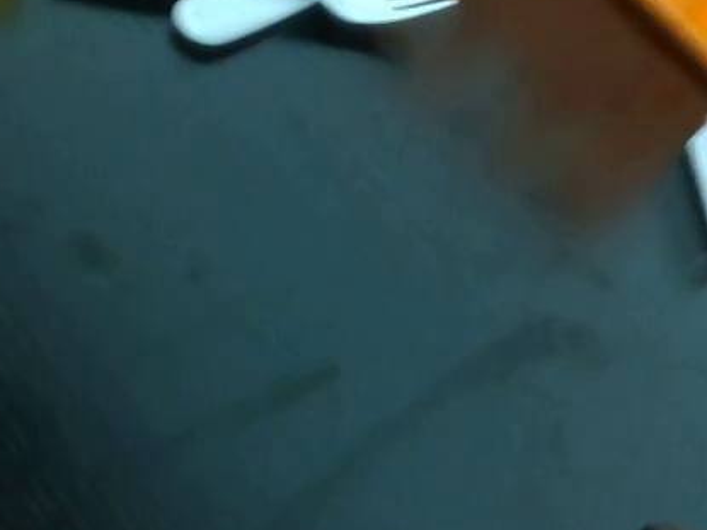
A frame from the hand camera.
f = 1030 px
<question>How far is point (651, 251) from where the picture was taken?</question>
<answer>~415 mm.</answer>
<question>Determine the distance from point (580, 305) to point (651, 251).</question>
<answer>~50 mm.</answer>
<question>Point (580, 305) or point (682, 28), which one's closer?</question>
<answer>Point (580, 305).</answer>
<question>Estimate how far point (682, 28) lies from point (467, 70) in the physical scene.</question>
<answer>~124 mm.</answer>
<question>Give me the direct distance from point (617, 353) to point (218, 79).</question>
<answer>~175 mm.</answer>
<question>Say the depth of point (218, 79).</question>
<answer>~376 mm.</answer>
